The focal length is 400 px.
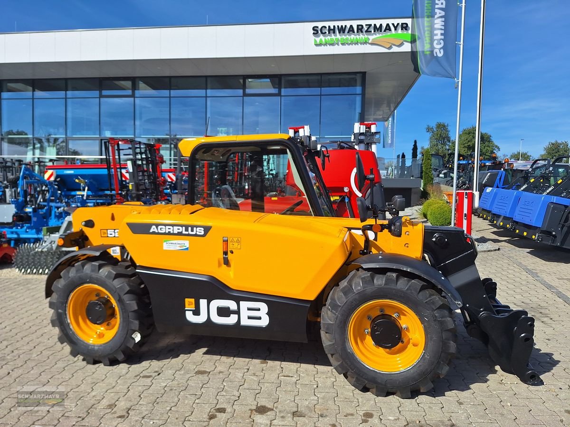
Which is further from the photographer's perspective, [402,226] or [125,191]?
[125,191]

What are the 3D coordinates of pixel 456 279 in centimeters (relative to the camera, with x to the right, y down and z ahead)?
(158, 61, 369)

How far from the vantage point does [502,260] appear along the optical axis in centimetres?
882

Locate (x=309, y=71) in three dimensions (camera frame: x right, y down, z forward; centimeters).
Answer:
(109, -632, 1780)

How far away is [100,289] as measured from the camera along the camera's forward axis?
370cm

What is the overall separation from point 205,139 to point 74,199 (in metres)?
8.53

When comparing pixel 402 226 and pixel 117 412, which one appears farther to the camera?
pixel 402 226

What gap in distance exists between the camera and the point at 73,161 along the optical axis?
1902 centimetres

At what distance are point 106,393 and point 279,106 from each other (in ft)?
54.5

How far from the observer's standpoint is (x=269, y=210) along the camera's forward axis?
4.09m

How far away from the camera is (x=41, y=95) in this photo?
1986 cm

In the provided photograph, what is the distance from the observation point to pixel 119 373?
3572 mm

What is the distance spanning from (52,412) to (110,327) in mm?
903

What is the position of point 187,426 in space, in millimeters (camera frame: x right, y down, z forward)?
(-683, 1498, 2818)

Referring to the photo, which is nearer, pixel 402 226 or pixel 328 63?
pixel 402 226

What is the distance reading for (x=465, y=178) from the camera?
67.4ft

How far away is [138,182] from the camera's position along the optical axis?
35.8 ft

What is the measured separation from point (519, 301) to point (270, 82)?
15.2m

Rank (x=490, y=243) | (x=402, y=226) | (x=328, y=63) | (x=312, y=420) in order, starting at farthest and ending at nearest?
(x=328, y=63) → (x=490, y=243) → (x=402, y=226) → (x=312, y=420)

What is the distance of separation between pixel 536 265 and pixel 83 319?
27.9 feet

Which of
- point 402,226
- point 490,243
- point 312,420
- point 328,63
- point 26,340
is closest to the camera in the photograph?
point 312,420

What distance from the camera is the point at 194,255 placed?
3.45m

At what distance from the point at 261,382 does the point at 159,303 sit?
1.12 metres
